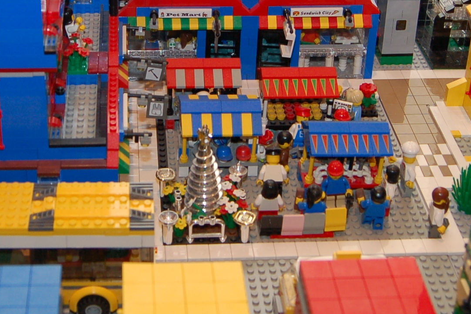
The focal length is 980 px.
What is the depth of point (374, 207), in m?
0.731
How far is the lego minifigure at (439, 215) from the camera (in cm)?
73.1
